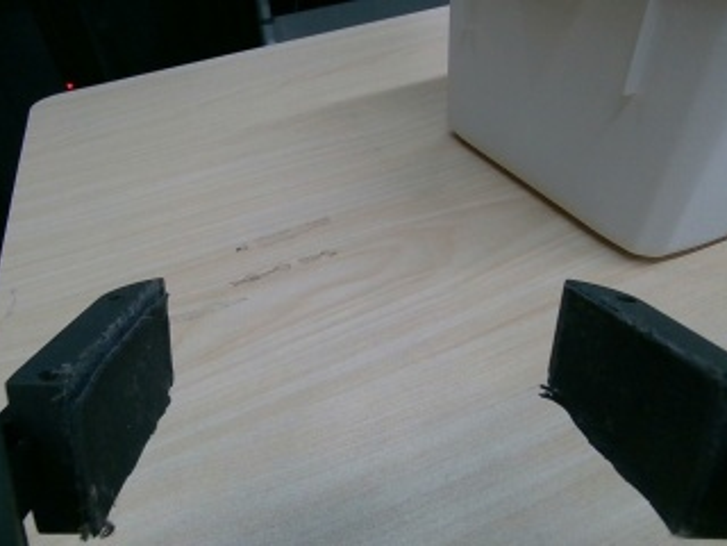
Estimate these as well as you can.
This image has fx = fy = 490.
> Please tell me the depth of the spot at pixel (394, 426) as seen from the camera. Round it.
Depth: 0.18 metres.
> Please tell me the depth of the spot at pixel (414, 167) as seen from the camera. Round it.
Depth: 0.31 metres.
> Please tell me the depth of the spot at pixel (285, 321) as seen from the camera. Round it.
Depth: 0.22 metres.
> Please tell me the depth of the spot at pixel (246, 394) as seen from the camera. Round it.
Depth: 0.19 metres.
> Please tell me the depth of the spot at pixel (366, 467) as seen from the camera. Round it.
Depth: 0.17 metres.
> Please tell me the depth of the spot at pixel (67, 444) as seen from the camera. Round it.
Depth: 0.06 metres.
